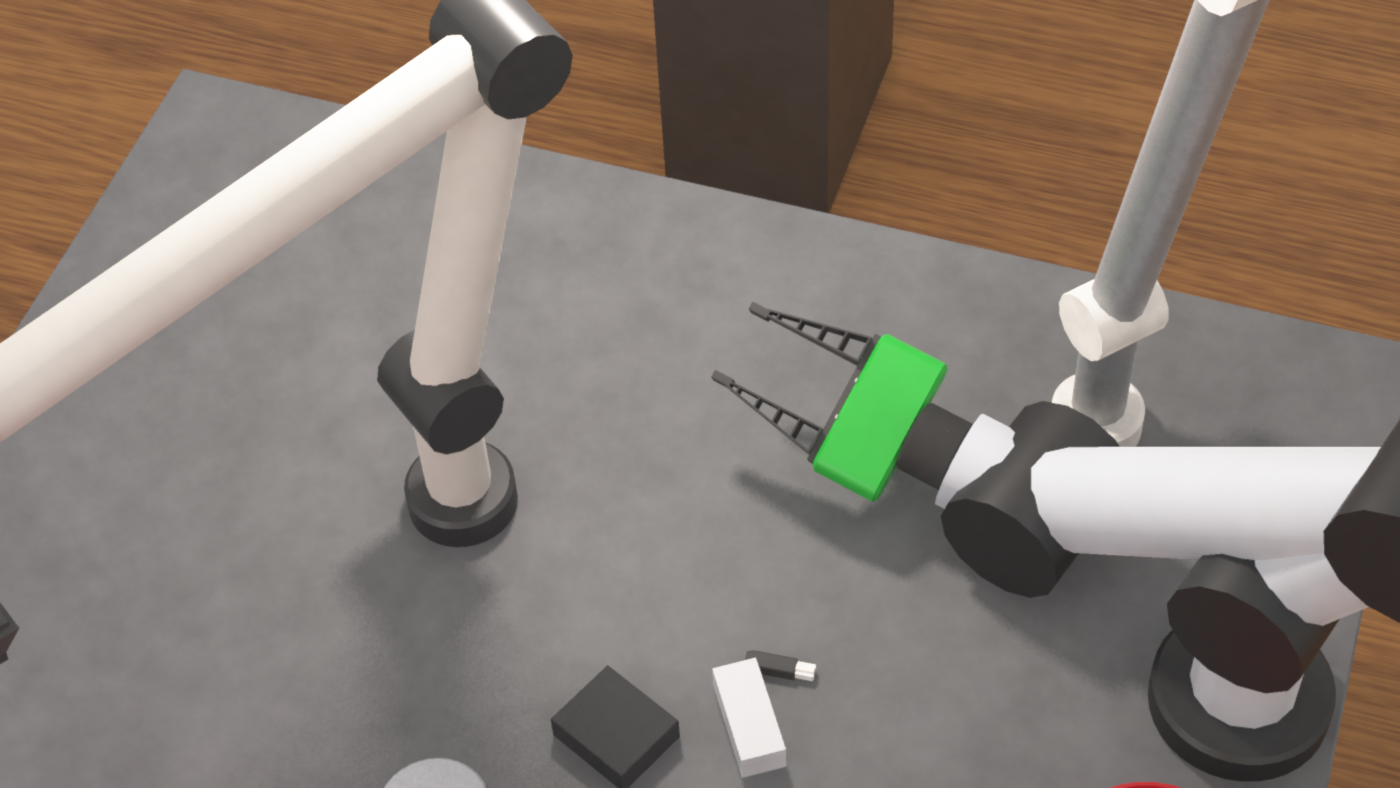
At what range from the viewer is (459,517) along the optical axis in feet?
6.491

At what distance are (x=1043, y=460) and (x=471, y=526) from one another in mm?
472

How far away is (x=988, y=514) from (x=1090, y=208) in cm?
130.0

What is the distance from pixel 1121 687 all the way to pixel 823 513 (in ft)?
0.945

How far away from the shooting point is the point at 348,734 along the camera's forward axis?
1.899 meters

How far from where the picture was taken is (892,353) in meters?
1.947

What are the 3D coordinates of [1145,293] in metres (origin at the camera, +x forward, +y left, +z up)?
(1.864, -0.346, 0.078)

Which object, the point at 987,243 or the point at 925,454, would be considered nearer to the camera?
the point at 925,454

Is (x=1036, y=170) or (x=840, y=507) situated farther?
(x=1036, y=170)

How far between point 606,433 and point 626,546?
119 millimetres

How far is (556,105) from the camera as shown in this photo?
324.3 cm

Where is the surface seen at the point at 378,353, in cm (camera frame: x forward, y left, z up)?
(213.1, 28.6, 3.6)

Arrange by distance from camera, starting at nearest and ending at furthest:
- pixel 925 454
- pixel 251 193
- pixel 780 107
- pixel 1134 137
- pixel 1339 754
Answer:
pixel 251 193, pixel 925 454, pixel 1339 754, pixel 780 107, pixel 1134 137

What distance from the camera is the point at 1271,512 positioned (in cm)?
164.7

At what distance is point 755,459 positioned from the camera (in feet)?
6.712

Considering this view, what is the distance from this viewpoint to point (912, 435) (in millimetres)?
1917

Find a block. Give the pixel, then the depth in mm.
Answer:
[749,717], 1863 mm

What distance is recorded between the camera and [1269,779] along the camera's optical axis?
1840 millimetres
